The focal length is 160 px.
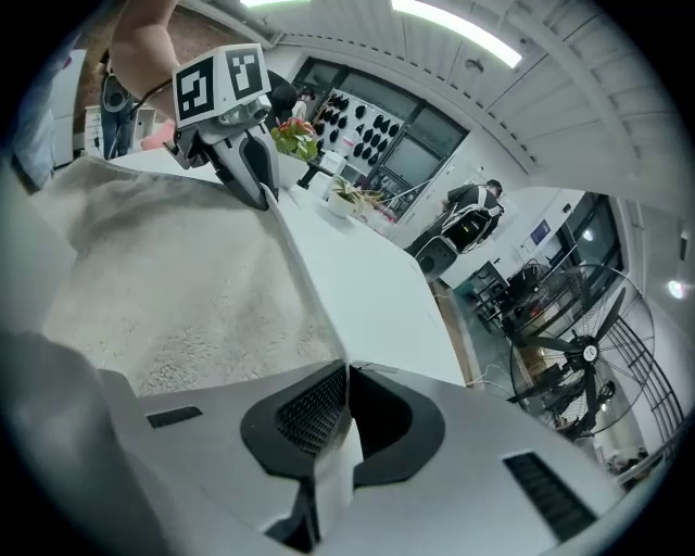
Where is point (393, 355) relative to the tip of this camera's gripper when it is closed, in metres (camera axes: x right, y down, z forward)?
(0.057, 0.029, 0.061)

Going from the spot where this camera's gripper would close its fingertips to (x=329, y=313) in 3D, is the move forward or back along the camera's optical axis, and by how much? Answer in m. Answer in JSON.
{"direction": "forward", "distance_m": 0.056}

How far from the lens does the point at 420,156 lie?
2348 mm

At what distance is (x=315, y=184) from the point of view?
1225 mm

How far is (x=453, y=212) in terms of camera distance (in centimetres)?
135.5

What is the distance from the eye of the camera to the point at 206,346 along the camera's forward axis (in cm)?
8.2

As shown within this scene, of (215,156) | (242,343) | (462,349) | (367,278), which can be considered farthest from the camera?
(462,349)

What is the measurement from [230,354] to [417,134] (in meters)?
3.596

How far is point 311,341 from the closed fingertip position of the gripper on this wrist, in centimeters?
3.3

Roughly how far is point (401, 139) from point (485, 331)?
11.749 ft

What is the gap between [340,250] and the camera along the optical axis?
0.259m

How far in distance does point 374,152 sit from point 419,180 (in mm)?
979

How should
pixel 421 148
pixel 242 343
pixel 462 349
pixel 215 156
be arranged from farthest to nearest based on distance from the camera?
pixel 421 148, pixel 462 349, pixel 215 156, pixel 242 343

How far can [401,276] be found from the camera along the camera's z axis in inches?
12.77

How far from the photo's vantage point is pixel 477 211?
1221 millimetres

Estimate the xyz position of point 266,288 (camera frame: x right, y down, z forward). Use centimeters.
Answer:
(-7.4, 0.6, 13.9)

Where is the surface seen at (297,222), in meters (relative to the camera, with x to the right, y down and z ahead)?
(-0.082, -0.094, 0.246)

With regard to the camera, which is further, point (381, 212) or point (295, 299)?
point (381, 212)

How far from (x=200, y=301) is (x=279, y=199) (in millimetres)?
240

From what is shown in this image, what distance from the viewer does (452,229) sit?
1.396 meters

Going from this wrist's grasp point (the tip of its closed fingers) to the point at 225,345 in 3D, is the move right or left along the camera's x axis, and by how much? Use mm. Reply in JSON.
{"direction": "left", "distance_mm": 74}

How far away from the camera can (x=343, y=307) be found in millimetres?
179

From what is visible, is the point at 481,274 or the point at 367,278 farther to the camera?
the point at 481,274

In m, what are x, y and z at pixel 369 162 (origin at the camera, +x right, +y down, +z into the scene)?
(0.394, -2.203, 2.636)

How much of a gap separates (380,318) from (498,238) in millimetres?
3105

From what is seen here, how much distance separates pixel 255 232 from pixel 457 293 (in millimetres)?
2996

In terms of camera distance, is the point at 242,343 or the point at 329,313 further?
the point at 329,313
